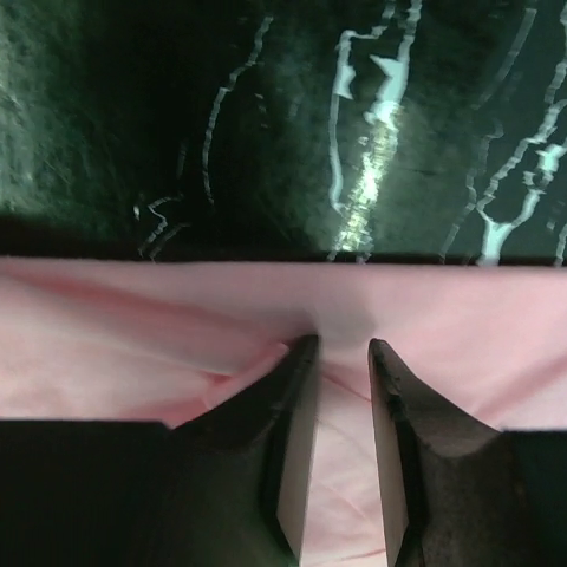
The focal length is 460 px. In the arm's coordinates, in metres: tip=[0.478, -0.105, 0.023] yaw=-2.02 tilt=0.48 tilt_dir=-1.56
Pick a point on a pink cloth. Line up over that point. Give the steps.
Pink cloth: pixel (530, 347)
Where the gripper would land: (339, 343)
Gap right in the image ≈ 0.091 m
Gap up in the image ≈ -0.037 m
Image right, in the arm's axes = (cos(yaw), sin(yaw)) = (cos(-2.02), sin(-2.02)) = (-0.434, -0.901)
Image up, in the arm's axes = (-sin(yaw), cos(yaw)) = (0.901, -0.434)
Move = gap right × image right + gap up × image up = 0.091 × (-0.434, -0.901) + (-0.037) × (0.901, -0.434) = (-0.073, -0.066) m
Goal = tip + move = (0.478, -0.105) + (-0.073, -0.066) = (0.405, -0.171) m
Distance to move = √((-0.073)² + (-0.066)²) = 0.098 m
Lined up before moving (within 0.02 m)? 0.098 ≥ 0.02, so no
